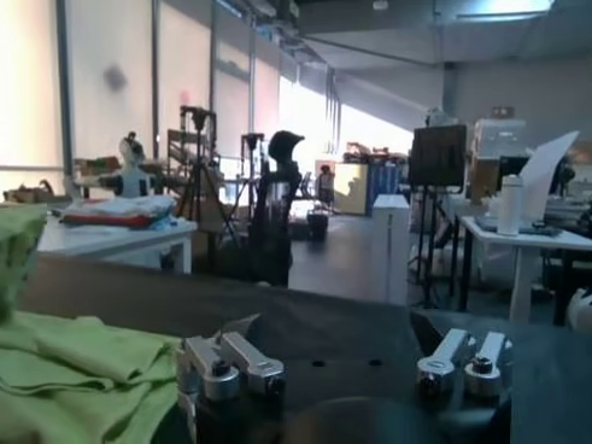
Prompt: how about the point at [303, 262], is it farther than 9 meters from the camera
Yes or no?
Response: No.

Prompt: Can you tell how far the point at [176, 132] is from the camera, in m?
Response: About 5.257 meters.

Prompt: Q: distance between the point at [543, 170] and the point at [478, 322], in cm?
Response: About 192.8 centimeters.

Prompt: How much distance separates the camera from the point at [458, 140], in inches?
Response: About 79.5 inches.

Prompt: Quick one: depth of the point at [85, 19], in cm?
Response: About 402.4 centimeters.

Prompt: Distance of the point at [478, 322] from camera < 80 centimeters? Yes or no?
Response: Yes.

